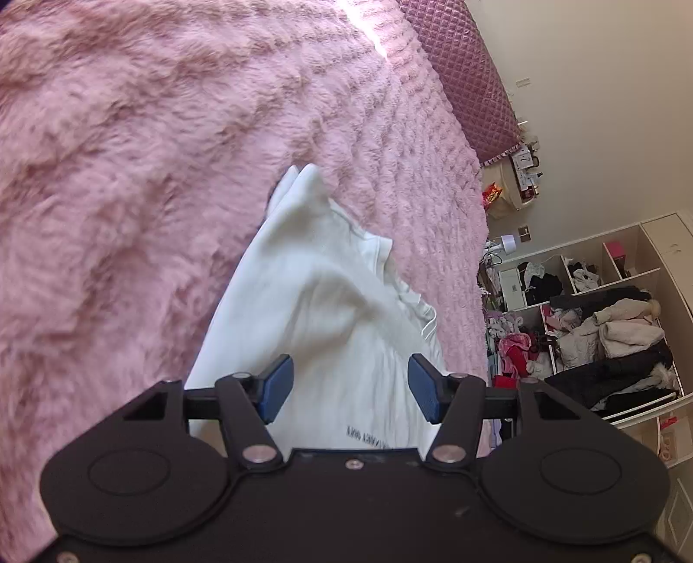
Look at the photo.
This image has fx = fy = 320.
The camera sees pixel (188,241) at a depth of 18 centimeters.
Measured from the camera, pixel (352,44) is 66 centimeters away.
The depth of pixel (548,339) minus the depth of pixel (480,155) comes out to 40 centimeters.
Seen from the camera, pixel (523,280) lies at a depth of 253 centimeters.
A straight line from pixel (188,241) to pixel (181,43) would be 18 centimeters long.
The scene depth at pixel (181,43) is 18 centimeters.
The distance of pixel (551,339) from pixel (548,339) is about 2 centimeters.
The straight-line distance between pixel (523,280) and pixel (352,44) is 244 centimeters.
